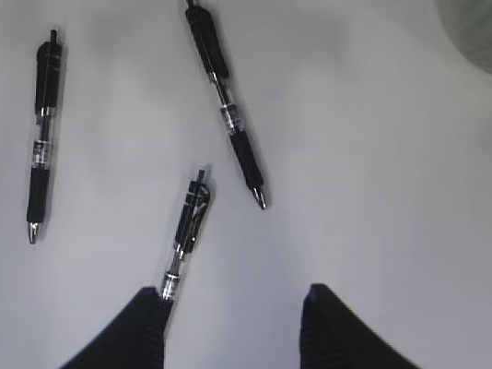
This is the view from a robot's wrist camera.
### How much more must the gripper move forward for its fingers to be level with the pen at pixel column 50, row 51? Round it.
0.22 meters or so.

